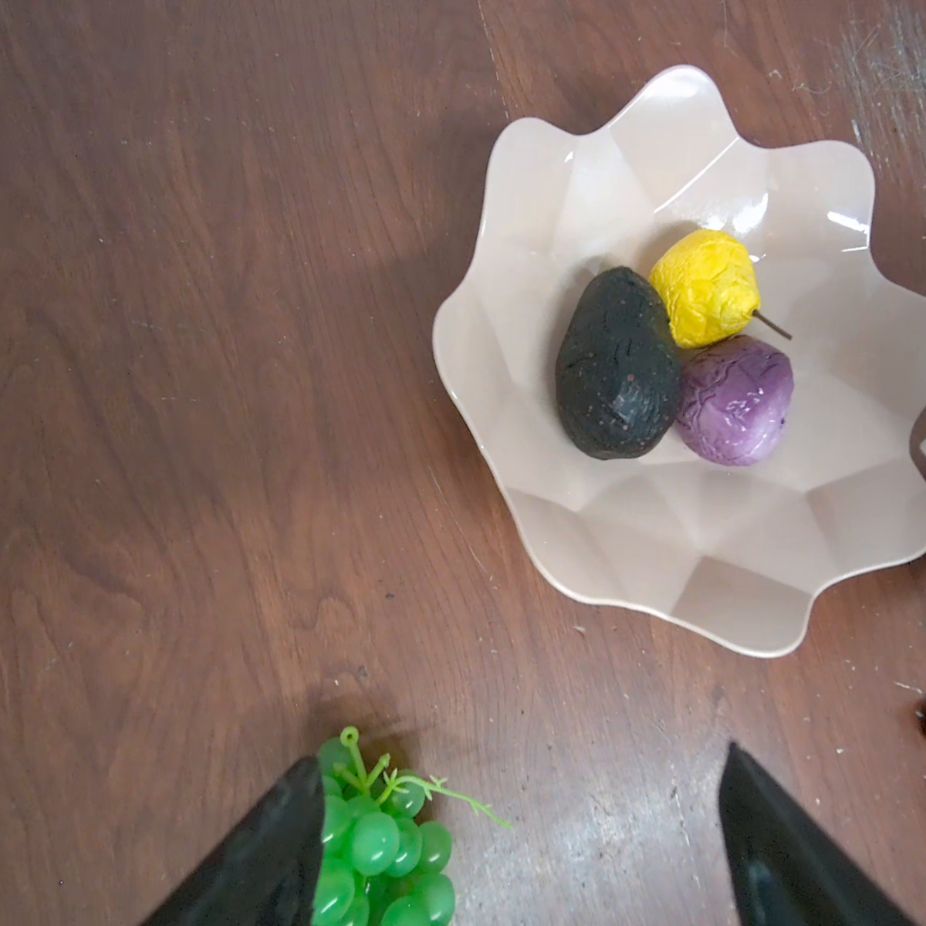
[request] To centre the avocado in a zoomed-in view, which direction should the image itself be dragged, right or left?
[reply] left
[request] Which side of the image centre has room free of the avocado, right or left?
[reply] left
